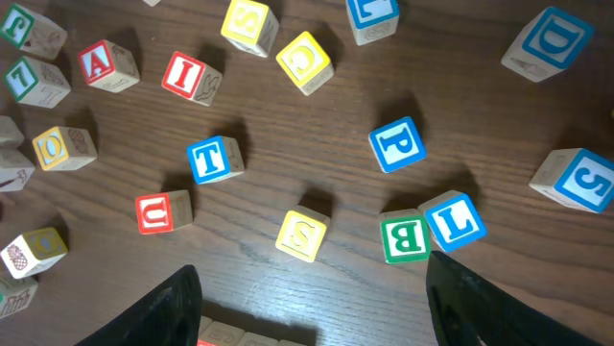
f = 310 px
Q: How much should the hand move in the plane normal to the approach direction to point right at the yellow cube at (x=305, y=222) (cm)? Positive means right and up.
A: [0.1, -5.4]
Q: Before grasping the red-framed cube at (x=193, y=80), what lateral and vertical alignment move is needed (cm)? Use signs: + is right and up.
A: [-8.5, 3.6]
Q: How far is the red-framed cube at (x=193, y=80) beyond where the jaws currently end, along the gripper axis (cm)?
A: 17.1
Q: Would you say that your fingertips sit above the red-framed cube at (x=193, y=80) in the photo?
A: no
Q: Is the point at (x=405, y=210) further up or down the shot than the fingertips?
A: up
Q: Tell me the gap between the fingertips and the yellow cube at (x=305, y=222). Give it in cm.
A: 12.7
